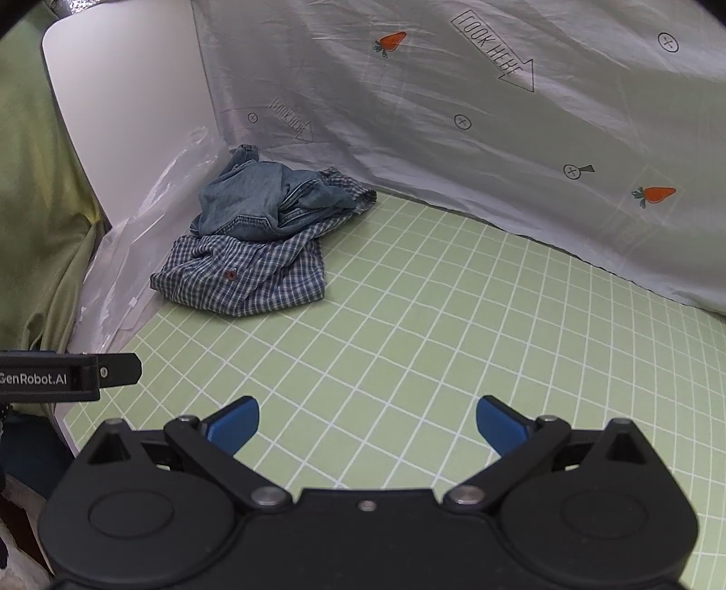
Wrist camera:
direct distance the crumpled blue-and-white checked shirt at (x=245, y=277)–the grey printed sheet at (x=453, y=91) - 42.0cm.
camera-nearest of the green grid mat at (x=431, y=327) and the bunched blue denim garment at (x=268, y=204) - The green grid mat.
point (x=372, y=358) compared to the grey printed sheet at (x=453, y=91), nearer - Point (x=372, y=358).
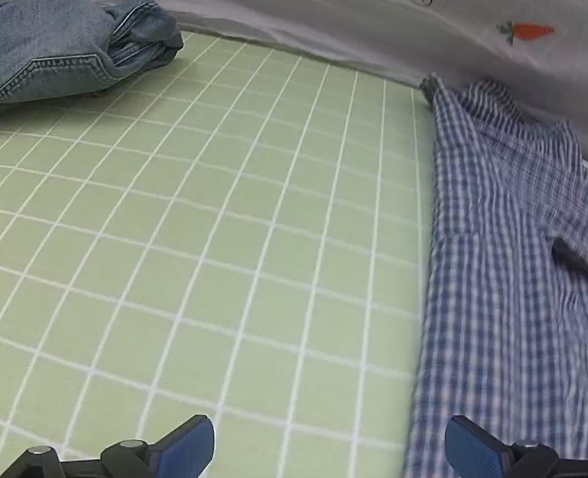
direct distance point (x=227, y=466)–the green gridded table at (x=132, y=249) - 15.4cm.
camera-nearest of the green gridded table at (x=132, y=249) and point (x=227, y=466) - Point (x=227, y=466).
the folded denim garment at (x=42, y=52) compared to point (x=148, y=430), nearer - Point (x=148, y=430).
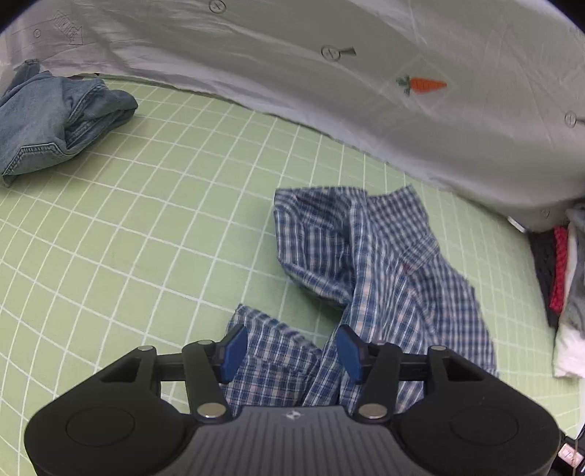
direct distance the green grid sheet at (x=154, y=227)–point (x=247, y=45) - 31.2cm.
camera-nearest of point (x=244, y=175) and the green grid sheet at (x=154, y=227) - The green grid sheet at (x=154, y=227).
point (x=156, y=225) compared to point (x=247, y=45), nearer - Point (x=156, y=225).
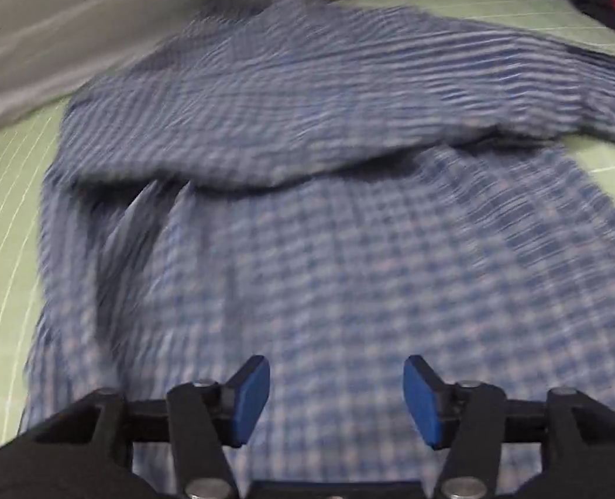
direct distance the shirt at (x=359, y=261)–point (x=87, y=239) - 19.0cm.
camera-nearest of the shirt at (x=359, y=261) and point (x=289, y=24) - The shirt at (x=359, y=261).
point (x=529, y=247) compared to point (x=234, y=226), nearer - Point (x=529, y=247).
